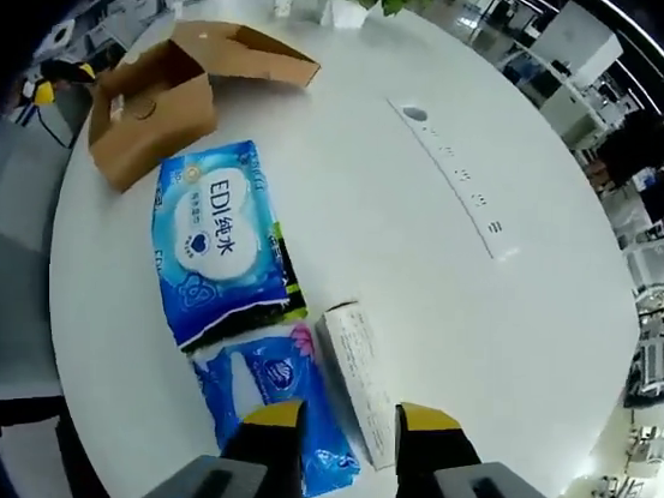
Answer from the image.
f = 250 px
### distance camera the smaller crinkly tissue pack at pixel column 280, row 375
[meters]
Roughly 0.143 m.

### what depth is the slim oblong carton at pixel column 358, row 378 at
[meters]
Roughly 0.140 m.

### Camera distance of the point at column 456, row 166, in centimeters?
Roughly 31.2 cm.

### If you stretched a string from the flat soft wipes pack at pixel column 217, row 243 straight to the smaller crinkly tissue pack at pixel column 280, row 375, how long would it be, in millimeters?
Roughly 115 mm.

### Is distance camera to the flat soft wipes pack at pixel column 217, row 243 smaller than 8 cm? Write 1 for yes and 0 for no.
0

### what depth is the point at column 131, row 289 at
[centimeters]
Roughly 19.9 cm.

